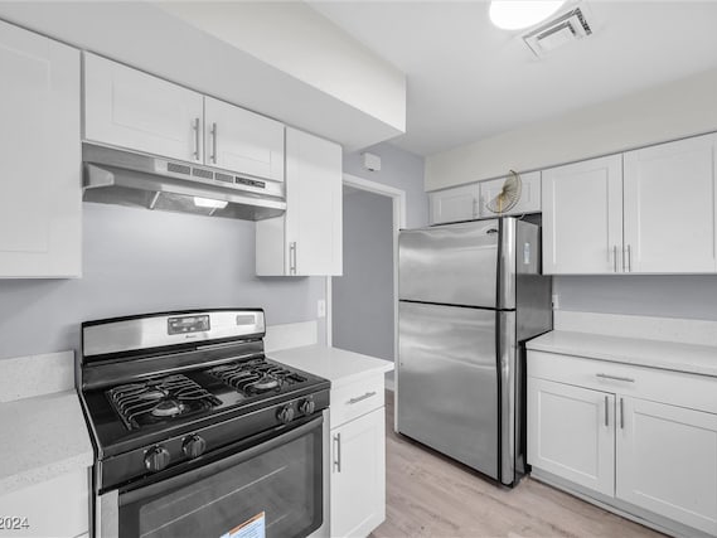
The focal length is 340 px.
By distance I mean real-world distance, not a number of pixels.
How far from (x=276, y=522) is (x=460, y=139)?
112 inches

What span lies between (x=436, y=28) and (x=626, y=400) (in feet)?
7.23

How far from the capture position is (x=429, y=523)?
6.29 feet

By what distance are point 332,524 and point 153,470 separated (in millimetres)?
902

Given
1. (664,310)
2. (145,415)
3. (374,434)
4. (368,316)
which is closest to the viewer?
(145,415)

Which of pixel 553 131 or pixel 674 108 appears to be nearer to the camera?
pixel 674 108

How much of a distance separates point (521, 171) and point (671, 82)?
3.09ft

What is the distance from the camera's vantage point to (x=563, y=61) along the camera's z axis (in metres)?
1.83

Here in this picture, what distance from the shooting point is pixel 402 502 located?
82.6 inches

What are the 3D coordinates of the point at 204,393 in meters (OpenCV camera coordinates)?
(-0.58, 0.47, 1.30)

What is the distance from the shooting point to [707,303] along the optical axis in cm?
216

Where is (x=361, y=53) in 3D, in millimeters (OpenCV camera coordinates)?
(13, -1055, 1678)

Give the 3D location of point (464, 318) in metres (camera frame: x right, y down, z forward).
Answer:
(0.73, 0.34, 2.36)

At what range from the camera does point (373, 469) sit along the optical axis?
5.67 feet

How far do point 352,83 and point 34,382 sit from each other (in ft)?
5.84

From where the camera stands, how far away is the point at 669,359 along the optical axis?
1.82 m

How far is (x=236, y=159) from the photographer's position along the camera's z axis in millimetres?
1554

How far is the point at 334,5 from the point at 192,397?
168 cm

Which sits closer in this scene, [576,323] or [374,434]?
[374,434]

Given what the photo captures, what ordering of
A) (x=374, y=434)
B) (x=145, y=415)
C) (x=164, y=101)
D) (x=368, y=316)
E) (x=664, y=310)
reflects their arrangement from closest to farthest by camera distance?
(x=145, y=415)
(x=164, y=101)
(x=374, y=434)
(x=664, y=310)
(x=368, y=316)

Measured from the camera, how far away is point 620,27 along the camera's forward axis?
159cm

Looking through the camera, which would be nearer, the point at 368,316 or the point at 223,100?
the point at 223,100

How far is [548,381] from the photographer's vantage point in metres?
2.20
